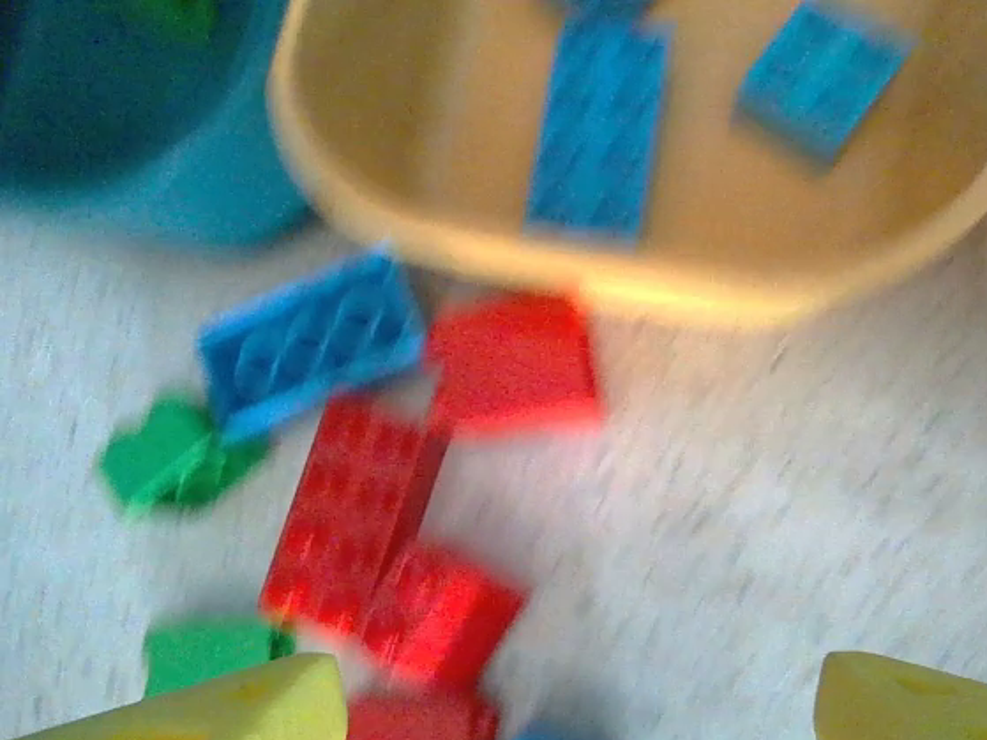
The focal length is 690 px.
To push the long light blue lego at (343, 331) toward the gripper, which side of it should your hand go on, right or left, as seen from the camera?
Left
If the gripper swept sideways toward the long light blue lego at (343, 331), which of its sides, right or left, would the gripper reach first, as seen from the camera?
Right
